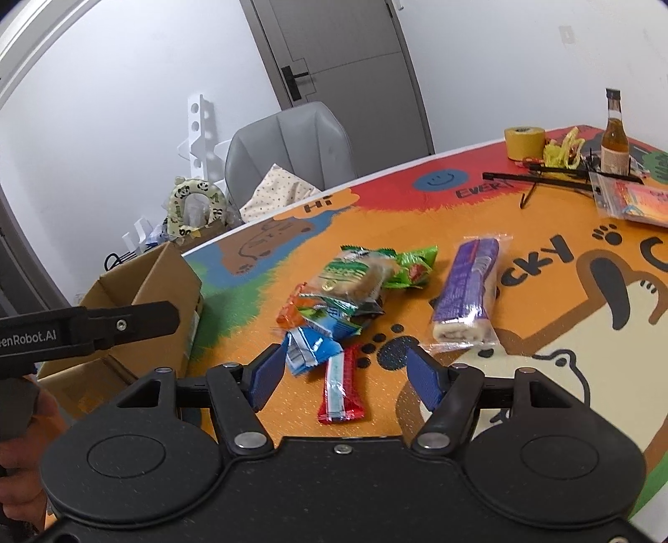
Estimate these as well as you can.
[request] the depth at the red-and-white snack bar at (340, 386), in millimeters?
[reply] ~219 mm
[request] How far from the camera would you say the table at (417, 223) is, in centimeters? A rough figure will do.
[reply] ~40 cm
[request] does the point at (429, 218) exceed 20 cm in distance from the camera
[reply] yes
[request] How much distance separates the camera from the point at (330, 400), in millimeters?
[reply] ~214 mm
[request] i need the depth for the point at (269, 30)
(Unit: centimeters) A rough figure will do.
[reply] ~144 cm
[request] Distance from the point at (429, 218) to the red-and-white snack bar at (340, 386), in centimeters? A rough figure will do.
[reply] ~27 cm
